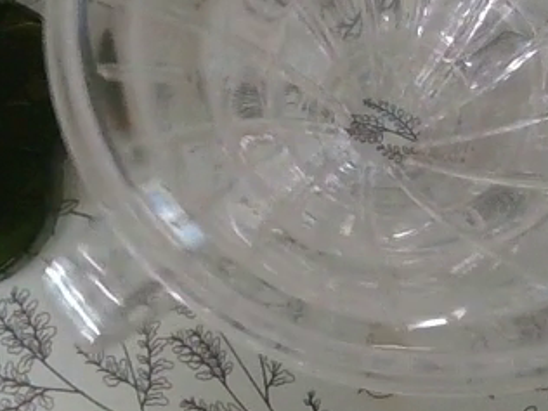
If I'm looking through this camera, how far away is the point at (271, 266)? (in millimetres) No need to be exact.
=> 169 mm
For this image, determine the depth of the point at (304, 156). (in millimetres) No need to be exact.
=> 172 mm
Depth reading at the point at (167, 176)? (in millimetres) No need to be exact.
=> 174 mm
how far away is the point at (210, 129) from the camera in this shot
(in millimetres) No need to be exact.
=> 175 mm
